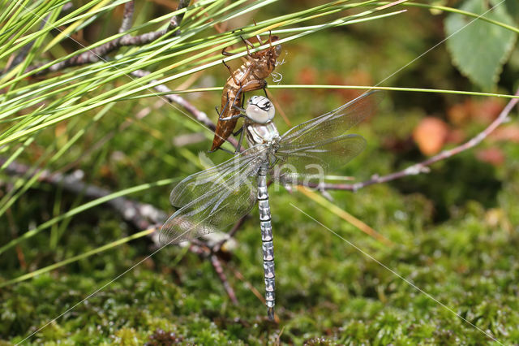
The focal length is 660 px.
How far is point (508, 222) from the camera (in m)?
0.276
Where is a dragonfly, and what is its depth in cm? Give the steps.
Location: (253, 169)
Opposite edges: (164, 244), (376, 91)
Apparent span = sqrt((376 - 164)**2 + (244 - 91)**2) = 261 px
Physical span ~ 7.7 cm
Distance = focal length * physical span / apparent span = 660 * 7.7 / 261 = 19.5 cm
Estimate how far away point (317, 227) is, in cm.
26.7
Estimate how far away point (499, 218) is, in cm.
27.8
